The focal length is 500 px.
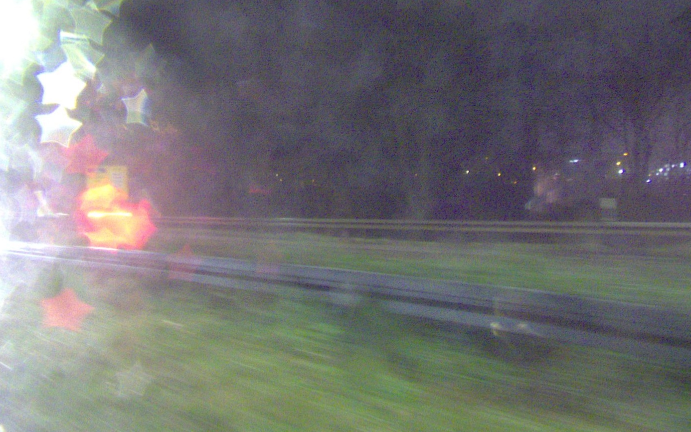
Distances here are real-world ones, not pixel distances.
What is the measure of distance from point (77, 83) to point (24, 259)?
813 centimetres

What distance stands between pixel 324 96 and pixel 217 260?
3.10 metres

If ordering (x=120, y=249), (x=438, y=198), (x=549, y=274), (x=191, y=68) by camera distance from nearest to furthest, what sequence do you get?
(x=191, y=68), (x=549, y=274), (x=120, y=249), (x=438, y=198)

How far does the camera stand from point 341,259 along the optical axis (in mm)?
4588

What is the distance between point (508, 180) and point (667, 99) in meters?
9.49

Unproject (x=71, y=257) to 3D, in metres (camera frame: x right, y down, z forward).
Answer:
(-4.04, 0.60, 6.93)

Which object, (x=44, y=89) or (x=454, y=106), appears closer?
(x=44, y=89)

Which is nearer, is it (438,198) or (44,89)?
(44,89)

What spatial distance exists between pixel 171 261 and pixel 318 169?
1985 cm

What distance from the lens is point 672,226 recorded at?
1256 cm

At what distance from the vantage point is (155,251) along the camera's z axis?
5605mm

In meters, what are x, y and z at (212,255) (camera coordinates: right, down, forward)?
(-1.55, 0.45, 5.67)

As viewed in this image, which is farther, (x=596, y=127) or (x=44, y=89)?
(x=596, y=127)

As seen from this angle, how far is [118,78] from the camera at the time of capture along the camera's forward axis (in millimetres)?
1895

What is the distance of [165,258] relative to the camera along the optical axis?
5.53 metres

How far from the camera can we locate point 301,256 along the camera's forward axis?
4492 mm

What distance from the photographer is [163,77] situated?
2144 millimetres

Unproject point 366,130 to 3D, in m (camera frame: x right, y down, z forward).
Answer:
(0.85, -3.56, 21.65)

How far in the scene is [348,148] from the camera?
2150 centimetres

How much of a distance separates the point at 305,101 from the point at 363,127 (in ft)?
63.7

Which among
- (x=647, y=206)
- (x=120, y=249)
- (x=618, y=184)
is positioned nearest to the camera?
(x=120, y=249)

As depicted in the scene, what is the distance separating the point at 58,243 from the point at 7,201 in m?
56.3

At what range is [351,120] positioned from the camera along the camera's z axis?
21811 mm
